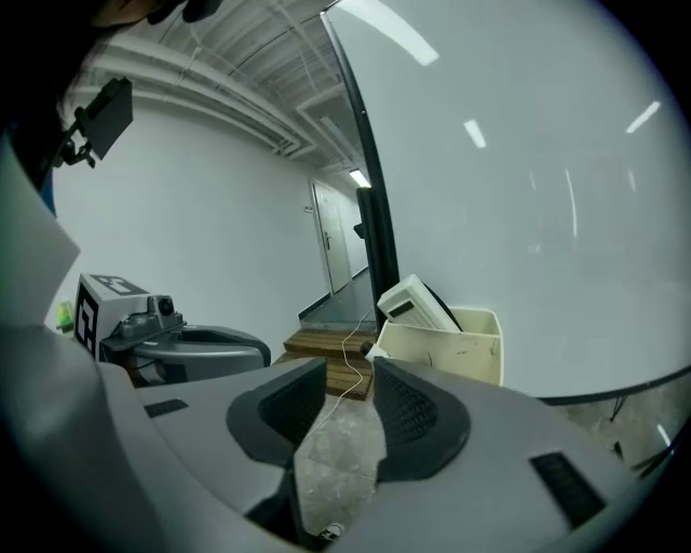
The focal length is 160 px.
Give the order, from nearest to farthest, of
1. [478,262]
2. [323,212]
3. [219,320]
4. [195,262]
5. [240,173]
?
[478,262], [195,262], [219,320], [240,173], [323,212]

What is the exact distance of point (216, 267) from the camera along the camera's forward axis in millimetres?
1072

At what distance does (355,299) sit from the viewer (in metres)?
2.348

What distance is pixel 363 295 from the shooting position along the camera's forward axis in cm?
248.4

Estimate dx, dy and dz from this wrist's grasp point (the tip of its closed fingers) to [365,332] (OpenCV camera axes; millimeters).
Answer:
(199, 487, 1458)

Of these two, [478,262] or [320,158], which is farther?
[320,158]

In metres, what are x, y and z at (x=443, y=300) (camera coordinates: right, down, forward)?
(0.120, 0.029, 0.183)

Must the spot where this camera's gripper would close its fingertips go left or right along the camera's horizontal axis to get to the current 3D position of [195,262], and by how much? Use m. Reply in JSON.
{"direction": "left", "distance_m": 1.058}

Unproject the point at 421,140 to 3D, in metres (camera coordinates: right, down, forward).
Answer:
(0.089, -0.162, 0.150)

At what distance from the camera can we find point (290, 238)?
6.324 feet

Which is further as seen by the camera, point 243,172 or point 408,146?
point 243,172

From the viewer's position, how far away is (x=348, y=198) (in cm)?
379.7

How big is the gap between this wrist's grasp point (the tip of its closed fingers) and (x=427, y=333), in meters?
0.102

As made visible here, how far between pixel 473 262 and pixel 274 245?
70.94 inches

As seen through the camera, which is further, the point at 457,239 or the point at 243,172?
the point at 243,172

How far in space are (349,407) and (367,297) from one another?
1.535 metres

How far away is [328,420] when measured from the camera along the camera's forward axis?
88.2 cm

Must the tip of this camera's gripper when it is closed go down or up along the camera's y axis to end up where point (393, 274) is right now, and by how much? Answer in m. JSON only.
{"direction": "up", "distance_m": 0.057}

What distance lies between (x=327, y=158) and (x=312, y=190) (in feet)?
2.268

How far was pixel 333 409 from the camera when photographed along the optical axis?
966 millimetres

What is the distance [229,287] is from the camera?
1161 mm

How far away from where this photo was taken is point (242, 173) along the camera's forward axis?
50.89 inches

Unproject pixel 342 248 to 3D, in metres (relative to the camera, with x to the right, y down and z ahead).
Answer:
(-0.064, -0.570, 3.214)

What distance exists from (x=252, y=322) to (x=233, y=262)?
0.545m

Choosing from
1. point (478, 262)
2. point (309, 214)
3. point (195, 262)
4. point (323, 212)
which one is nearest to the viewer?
point (478, 262)

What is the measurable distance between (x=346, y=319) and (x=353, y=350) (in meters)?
0.516

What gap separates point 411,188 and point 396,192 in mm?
20
